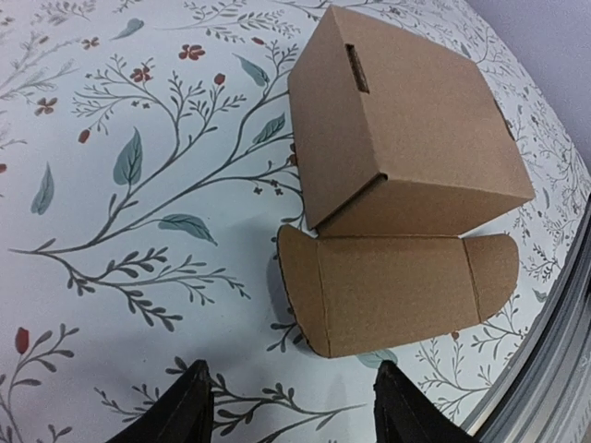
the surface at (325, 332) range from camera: 13.3cm
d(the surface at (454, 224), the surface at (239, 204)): 11.3cm
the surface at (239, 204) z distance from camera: 14.5cm
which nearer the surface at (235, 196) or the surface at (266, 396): The surface at (266, 396)
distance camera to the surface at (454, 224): 15.4cm
